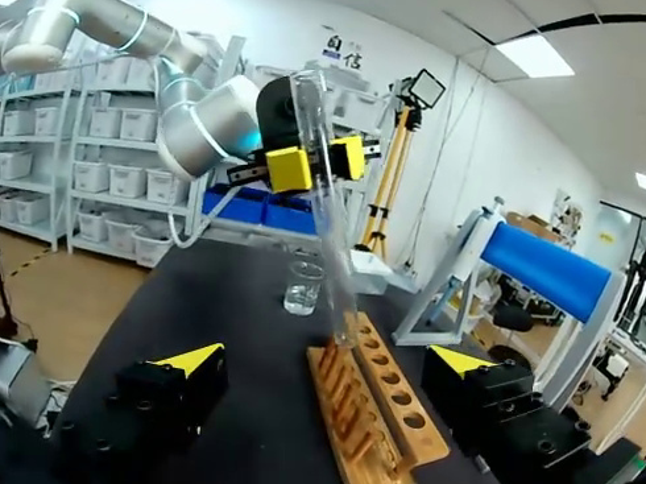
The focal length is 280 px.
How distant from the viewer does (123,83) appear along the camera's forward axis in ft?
4.54

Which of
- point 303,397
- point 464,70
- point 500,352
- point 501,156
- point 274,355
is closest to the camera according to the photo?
point 303,397

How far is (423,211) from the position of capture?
8.903 feet

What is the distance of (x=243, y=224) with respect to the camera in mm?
1803

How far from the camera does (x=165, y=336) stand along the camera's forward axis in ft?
1.12

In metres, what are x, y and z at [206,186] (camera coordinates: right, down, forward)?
(-0.825, -0.396, 1.824)

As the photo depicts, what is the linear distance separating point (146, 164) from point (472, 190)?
327.1cm

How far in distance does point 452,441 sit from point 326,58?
2.62m

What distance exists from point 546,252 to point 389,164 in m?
1.60

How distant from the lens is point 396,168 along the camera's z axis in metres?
2.12

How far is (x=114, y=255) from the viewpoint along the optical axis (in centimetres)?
171.9

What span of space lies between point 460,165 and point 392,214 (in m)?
0.98

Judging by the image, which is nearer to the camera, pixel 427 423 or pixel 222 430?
pixel 427 423

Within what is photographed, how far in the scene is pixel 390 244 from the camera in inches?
107.59

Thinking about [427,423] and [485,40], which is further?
[485,40]

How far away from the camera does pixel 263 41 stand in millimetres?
1924

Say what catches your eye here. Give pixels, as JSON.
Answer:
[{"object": "clear beaker", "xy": [303, 288]}, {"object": "test tube", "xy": [328, 239]}]

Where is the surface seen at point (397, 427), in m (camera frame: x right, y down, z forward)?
(0.064, 0.160, 0.195)
